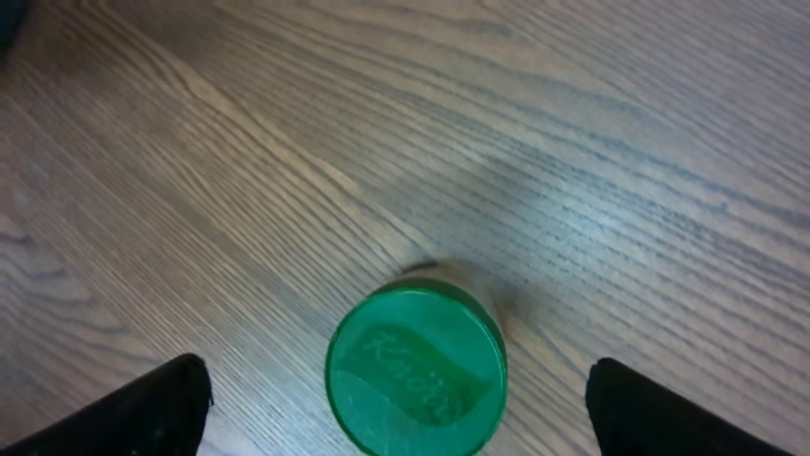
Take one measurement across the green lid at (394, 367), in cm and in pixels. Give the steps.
Actual size ≈ 6.3 cm
Endpoints: (327, 367), (505, 367)
Apparent size = 505 - 327 = 178 px
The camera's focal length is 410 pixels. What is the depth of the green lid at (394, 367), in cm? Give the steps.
Distance = focal length × actual size / apparent size = 410 × 6.3 / 178 = 14.5 cm
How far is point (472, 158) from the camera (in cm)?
22.4
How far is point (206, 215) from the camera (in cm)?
25.6
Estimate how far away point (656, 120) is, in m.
0.21
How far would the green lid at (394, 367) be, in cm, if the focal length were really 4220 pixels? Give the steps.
Distance = focal length × actual size / apparent size = 4220 × 6.3 / 178 = 149.4 cm
